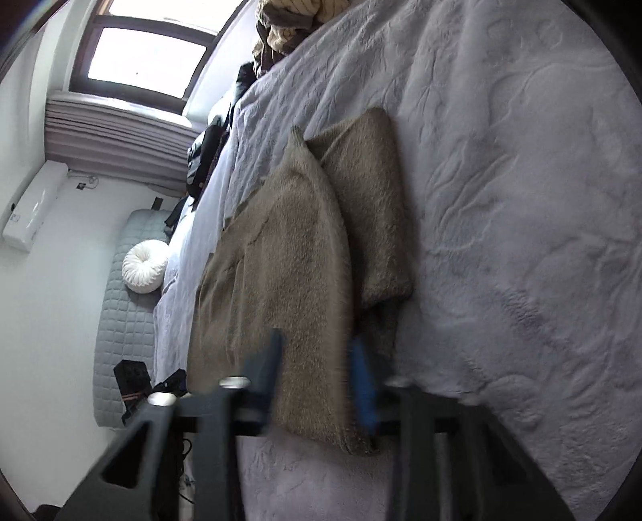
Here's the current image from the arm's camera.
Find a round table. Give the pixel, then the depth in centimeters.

no round table in this image

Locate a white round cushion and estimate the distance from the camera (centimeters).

x=145, y=268, 129.1 cm

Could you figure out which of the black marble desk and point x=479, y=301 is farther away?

black marble desk not found

